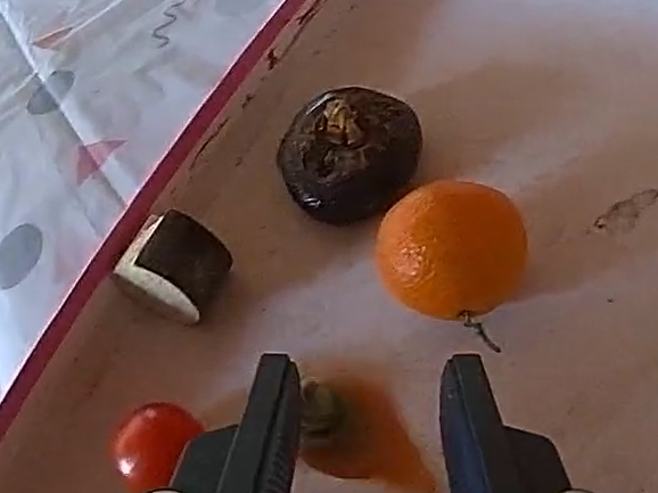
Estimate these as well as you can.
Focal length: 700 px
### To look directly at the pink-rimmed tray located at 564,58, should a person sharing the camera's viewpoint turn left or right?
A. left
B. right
B

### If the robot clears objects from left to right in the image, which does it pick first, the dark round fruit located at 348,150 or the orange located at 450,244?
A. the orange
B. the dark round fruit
B

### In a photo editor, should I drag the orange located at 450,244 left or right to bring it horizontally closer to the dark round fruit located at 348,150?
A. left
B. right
A

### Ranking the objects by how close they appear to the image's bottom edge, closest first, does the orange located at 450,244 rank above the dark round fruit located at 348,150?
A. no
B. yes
B

